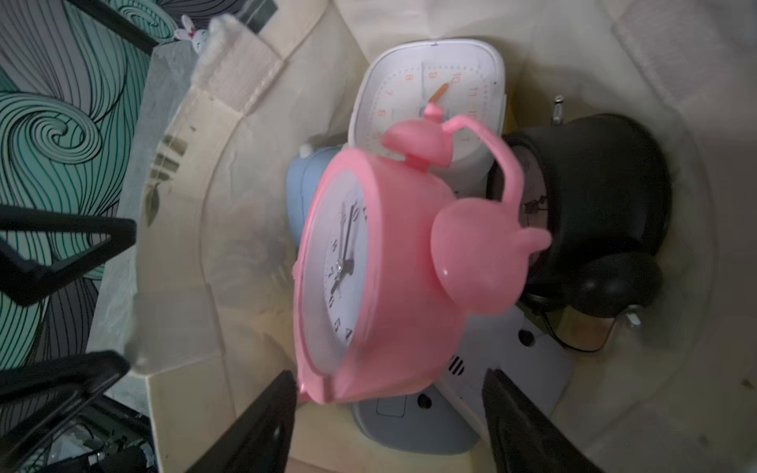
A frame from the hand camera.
How far should the hand move laterally to line up with the white clock at x=450, y=73? Use a full sentence.
Answer: In the left-right direction, the white clock at x=450, y=73 is displaced from the claw by 4.0 centimeters to the right.
Where does the white clock at x=450, y=73 lie vertically with respect to the gripper's line of approach, according to the wrist camera? Use a full sentence.
Answer: Relative to where the jaws point in the wrist view, the white clock at x=450, y=73 is 9.8 centimeters up.
How far into the scene is the white clock at x=450, y=73, counting from the camera? Use a full sentence.
Answer: As far as I can tell, the white clock at x=450, y=73 is 16.9 centimeters from the camera.
